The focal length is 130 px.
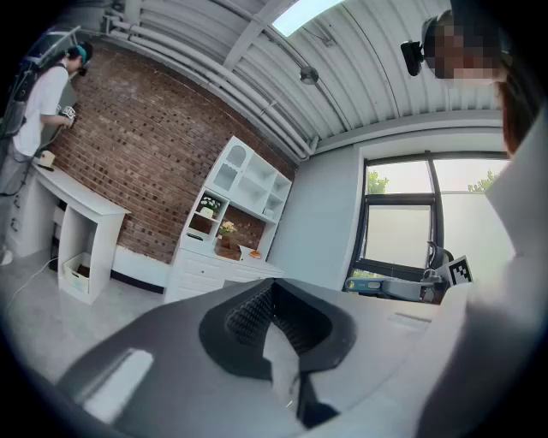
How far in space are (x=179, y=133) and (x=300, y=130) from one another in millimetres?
1850

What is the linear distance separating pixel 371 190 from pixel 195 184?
2.28 meters

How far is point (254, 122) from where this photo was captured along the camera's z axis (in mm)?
1717

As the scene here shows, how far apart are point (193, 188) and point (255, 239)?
1.07 m

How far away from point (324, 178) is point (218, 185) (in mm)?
1500

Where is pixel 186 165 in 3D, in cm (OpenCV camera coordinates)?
(-98.3, -57.0, 123.9)

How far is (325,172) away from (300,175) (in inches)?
20.53

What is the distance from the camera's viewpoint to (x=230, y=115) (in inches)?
59.14

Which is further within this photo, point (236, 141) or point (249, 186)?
point (249, 186)

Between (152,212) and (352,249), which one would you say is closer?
(152,212)

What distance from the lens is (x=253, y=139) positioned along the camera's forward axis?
69.28 inches

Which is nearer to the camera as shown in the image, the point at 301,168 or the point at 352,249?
the point at 352,249

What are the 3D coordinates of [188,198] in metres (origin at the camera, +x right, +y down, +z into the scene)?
(-0.950, -0.203, 1.291)

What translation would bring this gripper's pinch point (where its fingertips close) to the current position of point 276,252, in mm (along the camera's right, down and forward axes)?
(27, 510, 1825)

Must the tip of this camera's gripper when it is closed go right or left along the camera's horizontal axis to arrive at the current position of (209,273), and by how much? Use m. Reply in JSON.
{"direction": "left", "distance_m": 0.477}

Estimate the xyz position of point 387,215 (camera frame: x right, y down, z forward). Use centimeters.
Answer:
(143.6, -1.2, 132.9)

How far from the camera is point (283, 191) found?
73.10 inches

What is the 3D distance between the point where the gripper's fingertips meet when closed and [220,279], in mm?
990

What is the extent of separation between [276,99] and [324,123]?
82.0cm

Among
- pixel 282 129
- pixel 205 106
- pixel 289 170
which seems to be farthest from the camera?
pixel 289 170

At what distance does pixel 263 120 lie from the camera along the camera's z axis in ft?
5.37

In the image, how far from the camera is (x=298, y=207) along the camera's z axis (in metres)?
2.00

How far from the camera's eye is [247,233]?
70.05 inches

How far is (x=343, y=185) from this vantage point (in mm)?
1581

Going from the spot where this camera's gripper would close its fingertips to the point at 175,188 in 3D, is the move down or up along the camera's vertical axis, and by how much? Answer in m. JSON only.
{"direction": "up", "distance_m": 0.351}

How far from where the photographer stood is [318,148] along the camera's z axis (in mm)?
2033

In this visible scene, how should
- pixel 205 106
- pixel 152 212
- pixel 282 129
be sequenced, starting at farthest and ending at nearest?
pixel 282 129 > pixel 205 106 > pixel 152 212
